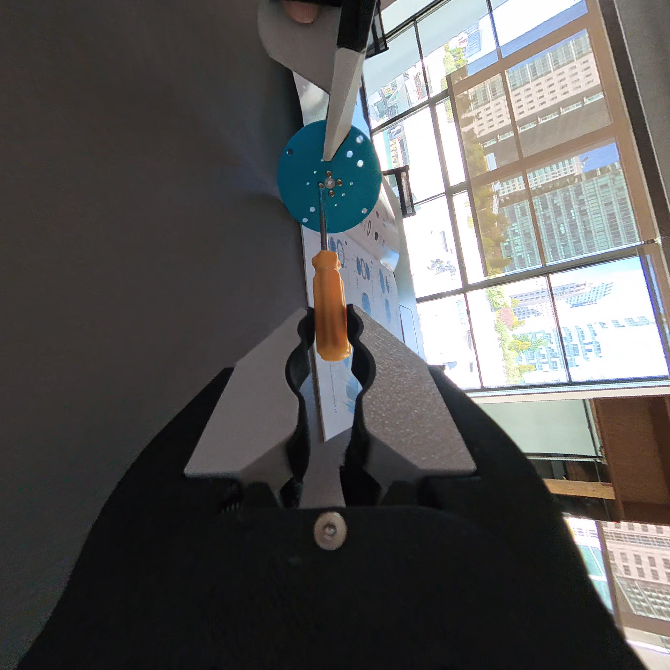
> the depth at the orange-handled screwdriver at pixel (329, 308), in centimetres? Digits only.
14.1
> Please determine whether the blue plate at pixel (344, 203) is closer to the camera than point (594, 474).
Yes.
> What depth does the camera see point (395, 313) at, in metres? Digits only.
0.465
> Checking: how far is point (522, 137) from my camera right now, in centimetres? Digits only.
308.3
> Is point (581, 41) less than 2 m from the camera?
No.
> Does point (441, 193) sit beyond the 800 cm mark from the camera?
No.
